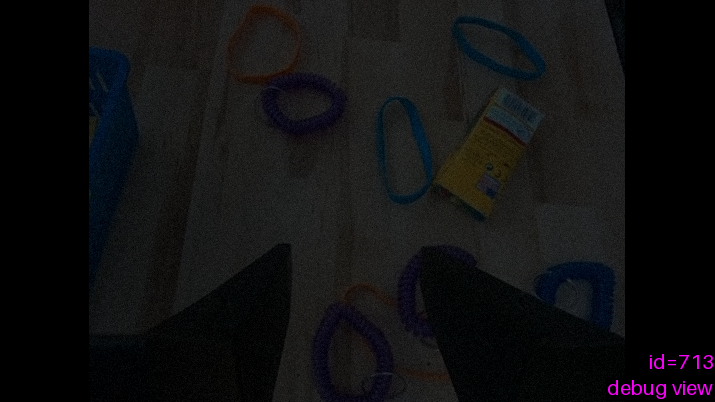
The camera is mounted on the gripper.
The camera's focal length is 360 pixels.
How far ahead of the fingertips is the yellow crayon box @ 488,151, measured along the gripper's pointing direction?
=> Close to 13 cm.
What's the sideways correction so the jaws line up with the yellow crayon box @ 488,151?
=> Should be 10 cm to the right.
